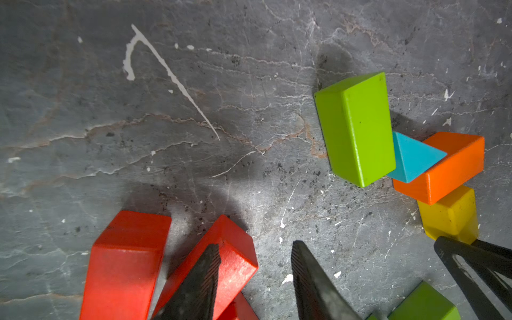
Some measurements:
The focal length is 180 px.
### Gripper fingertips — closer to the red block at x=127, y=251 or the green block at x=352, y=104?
the red block

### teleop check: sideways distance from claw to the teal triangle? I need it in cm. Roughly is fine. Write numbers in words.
right: eleven centimetres

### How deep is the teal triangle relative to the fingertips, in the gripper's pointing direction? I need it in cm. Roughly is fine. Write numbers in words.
five centimetres

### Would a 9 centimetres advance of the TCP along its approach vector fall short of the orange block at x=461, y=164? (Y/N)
N

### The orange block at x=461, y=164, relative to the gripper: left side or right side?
right

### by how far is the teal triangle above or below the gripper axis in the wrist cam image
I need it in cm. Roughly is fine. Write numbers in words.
up: three centimetres

